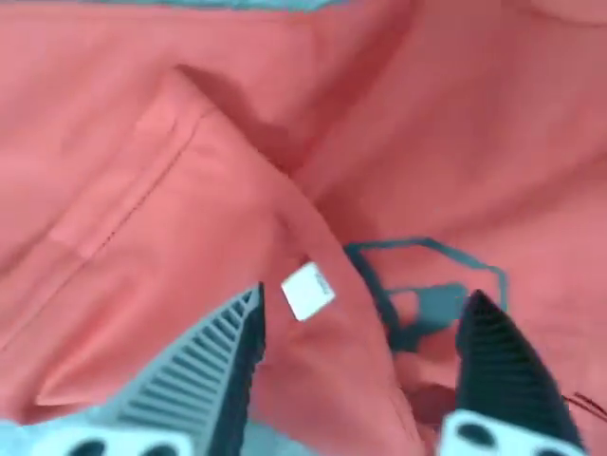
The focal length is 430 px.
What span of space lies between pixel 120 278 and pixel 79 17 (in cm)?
9.3

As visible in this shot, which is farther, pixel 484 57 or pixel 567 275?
pixel 567 275

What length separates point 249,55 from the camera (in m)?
0.158

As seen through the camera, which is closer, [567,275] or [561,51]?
[561,51]

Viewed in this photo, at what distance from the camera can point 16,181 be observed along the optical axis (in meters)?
0.165

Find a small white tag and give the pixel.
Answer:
[306,291]

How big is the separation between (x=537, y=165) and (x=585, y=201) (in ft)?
0.080

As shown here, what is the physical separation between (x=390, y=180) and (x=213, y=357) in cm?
10.7

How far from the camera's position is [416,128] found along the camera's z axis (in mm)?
167

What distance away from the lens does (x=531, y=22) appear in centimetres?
15.7

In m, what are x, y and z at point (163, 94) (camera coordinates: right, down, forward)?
(-0.052, -0.050, 0.161)

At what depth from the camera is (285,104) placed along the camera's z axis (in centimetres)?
16.4

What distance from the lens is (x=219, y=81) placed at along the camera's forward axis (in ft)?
0.527

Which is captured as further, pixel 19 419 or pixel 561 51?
pixel 19 419

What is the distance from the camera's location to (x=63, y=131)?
0.161 m

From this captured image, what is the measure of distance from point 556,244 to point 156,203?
0.160 m

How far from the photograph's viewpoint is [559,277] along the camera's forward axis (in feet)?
0.602

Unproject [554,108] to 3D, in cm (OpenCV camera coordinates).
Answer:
(9.8, -4.7, 16.6)
